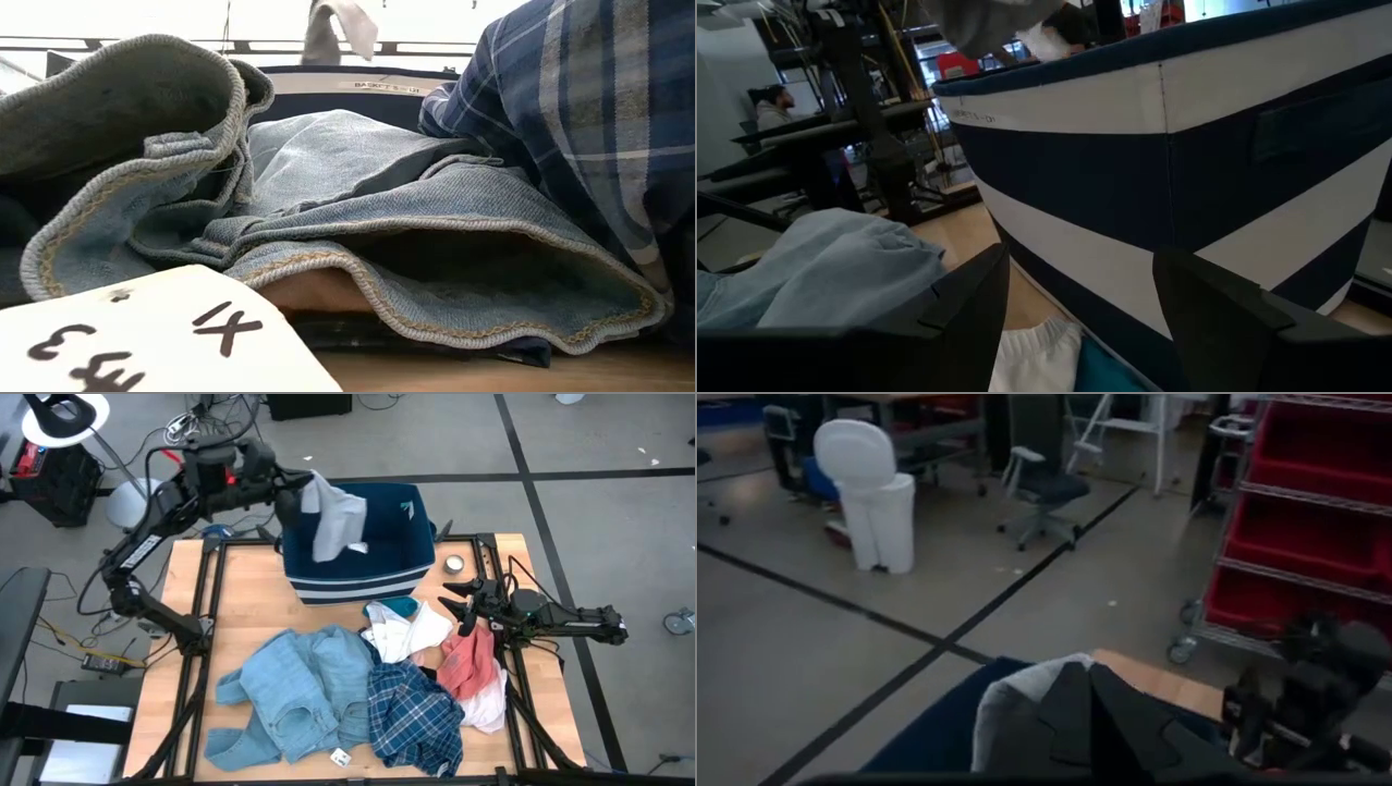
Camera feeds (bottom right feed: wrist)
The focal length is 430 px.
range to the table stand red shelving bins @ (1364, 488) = 155 cm
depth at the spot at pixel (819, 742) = 158 cm
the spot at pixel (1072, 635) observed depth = 227 cm
